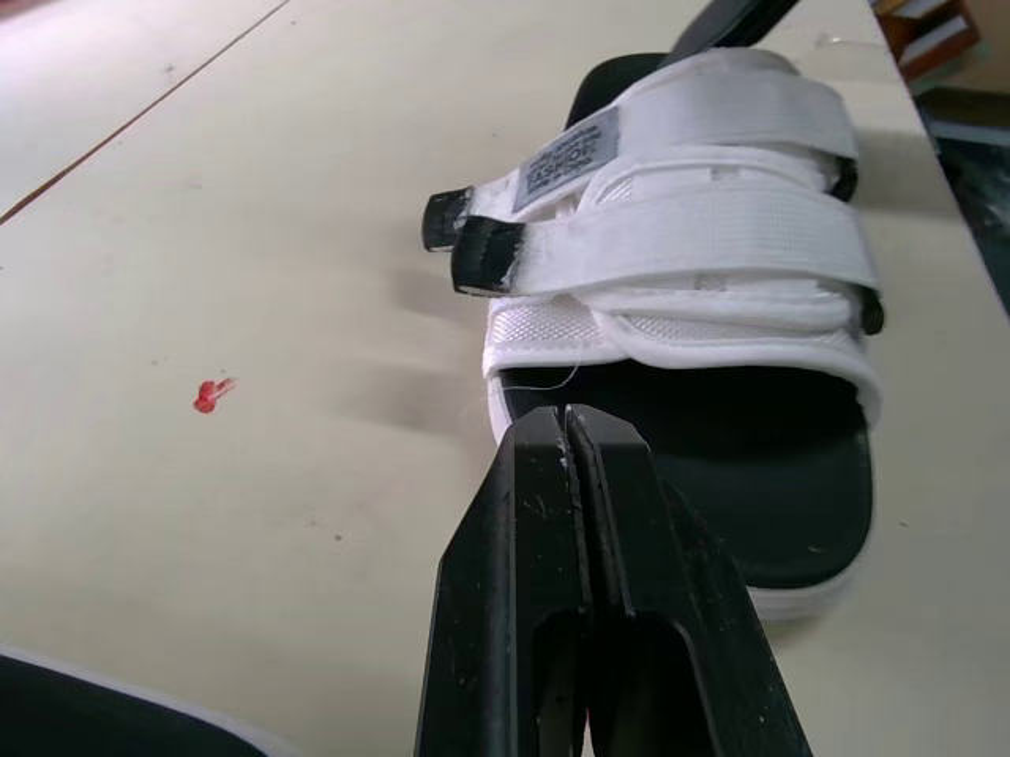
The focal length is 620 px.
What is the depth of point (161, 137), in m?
0.277
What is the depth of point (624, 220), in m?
0.147
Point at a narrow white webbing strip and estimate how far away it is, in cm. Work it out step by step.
Location: (706, 227)
Edge pixels: (523, 241), (862, 234)
Size in pixels = √((862 − 523)² + (241 − 234)²) = 339 px
Physical size ≈ 8.2 cm
Distance from the camera = focal length × physical size ÷ size in pixels = 620 × 8.2 ÷ 339 = 15.0 cm
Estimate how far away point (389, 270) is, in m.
0.212
